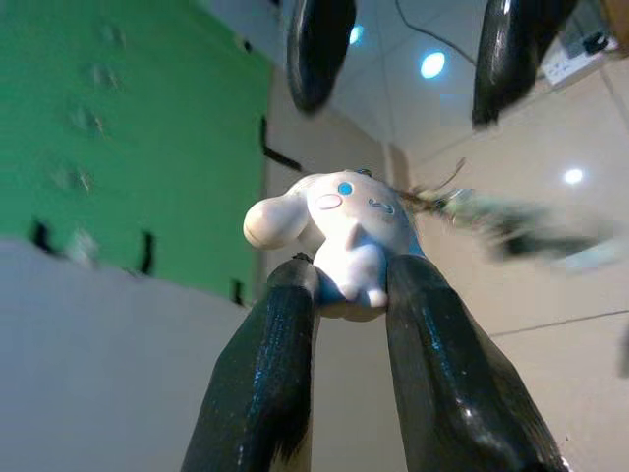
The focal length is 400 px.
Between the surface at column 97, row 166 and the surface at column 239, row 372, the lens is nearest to the surface at column 239, row 372.
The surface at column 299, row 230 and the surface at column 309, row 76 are 64 millimetres apart.
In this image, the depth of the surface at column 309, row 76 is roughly 145 millimetres.
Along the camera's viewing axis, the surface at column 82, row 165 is 525 millimetres out.
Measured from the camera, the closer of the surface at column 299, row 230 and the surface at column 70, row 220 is the surface at column 299, row 230.
